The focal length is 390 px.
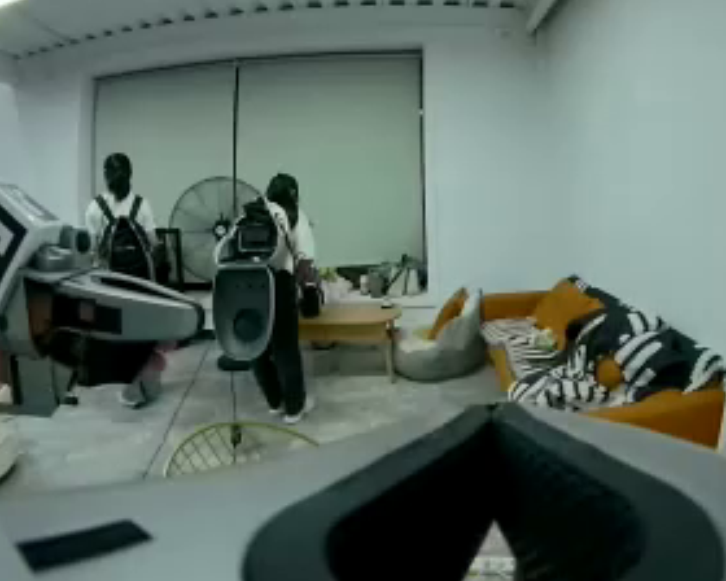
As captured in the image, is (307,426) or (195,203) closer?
(307,426)

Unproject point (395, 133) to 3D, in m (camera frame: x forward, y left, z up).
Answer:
(3.388, -0.246, 1.402)

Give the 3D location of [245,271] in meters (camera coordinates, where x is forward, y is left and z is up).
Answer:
(2.270, 0.657, 0.098)

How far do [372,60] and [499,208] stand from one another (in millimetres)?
1798

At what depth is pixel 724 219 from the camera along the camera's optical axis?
3.155 feet

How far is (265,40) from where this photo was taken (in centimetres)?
321.0

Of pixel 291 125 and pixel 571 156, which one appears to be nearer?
pixel 571 156

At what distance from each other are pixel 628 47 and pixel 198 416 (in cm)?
325.4

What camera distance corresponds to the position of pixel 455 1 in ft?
8.858

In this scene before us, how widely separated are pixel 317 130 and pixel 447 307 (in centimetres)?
201.7

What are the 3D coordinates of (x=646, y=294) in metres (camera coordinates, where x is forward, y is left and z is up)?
(1.577, -1.340, -0.064)

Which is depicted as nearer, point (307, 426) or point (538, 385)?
point (538, 385)

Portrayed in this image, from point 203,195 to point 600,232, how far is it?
123.42 inches

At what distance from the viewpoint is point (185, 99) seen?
144.13 inches

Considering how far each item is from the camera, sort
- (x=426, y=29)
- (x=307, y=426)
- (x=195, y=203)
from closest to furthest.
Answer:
(x=307, y=426) < (x=426, y=29) < (x=195, y=203)

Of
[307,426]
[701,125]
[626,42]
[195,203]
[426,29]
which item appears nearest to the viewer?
[701,125]

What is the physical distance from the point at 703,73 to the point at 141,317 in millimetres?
1681

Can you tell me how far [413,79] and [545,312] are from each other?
2.378 m

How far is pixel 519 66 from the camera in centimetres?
283.3

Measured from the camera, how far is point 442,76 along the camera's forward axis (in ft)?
9.839

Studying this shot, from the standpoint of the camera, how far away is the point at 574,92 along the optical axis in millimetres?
2188

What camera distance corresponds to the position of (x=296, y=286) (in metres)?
2.391

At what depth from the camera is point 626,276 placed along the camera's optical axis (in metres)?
1.773
